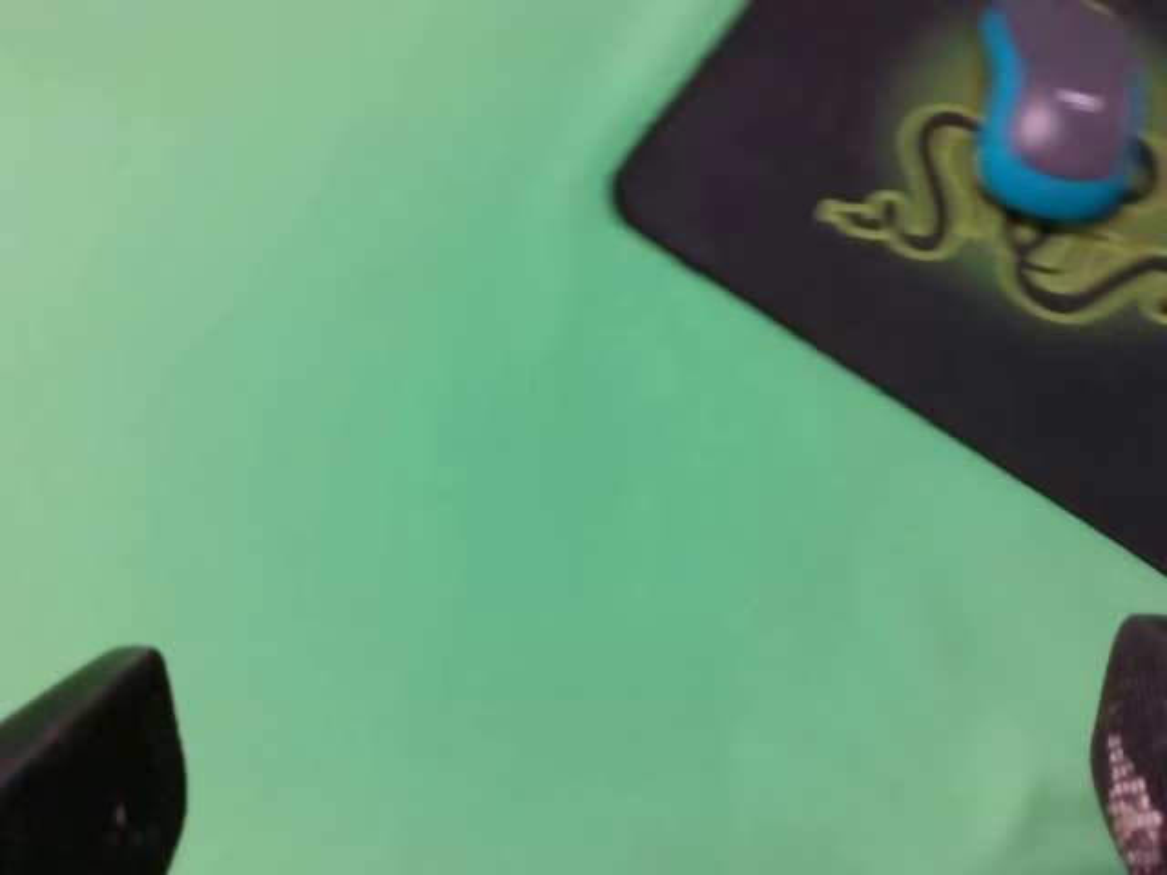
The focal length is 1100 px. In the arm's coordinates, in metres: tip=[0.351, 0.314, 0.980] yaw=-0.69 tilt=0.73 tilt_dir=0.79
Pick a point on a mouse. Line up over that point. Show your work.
Mouse: at (1060, 132)
Where the gripper would land: (543, 776)
Error right in the picture ≈ 0.182 m
Error up in the picture ≈ 0.216 m
Picture right, in the arm's axes = (cos(yaw), sin(yaw)) = (cos(-0.69), sin(-0.69)) = (0.771, -0.637)
Picture up, in the arm's axes = (-sin(yaw), cos(yaw)) = (0.637, 0.771)
Move = error right × picture right + error up × picture up = 0.182 × (0.771, -0.637) + 0.216 × (0.637, 0.771) = (0.278, 0.051) m
Goal = tip + move = (0.351, 0.314) + (0.278, 0.051) = (0.629, 0.365) m
Length of the move = √(0.278² + 0.051²) = 0.283 m
Already lined up (within 0.02 m)? 0.283 ≥ 0.02, so no
